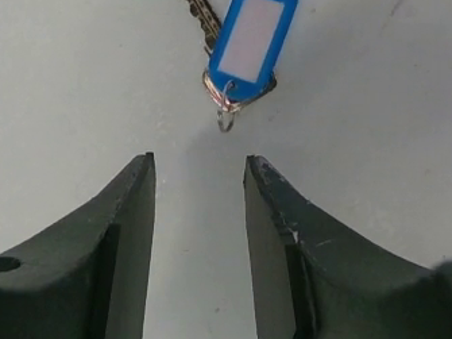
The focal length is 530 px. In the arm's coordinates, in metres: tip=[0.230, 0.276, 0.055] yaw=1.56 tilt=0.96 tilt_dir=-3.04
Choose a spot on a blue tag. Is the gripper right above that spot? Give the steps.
Blue tag: pixel (248, 43)
Going straight down, the gripper lands at: (218, 161)
Error right in the image: about 0.013 m
Error up in the image: about 0.042 m
Image right, in the arm's axes = (cos(yaw), sin(yaw)) = (cos(1.56), sin(1.56)) = (0.011, 1.000)
Image up, in the arm's axes = (-sin(yaw), cos(yaw)) = (-1.000, 0.011)
Move = error right * image right + error up * image up = 0.013 * (0.011, 1.000) + 0.042 * (-1.000, 0.011) = (-0.042, 0.013) m
Target = tip + move = (0.230, 0.276) + (-0.042, 0.013) = (0.188, 0.289) m
Distance to move = sqrt((-0.042)^2 + 0.013^2) = 0.044 m
Lined up (within 0.02 m)? 0.044 >= 0.02, so no
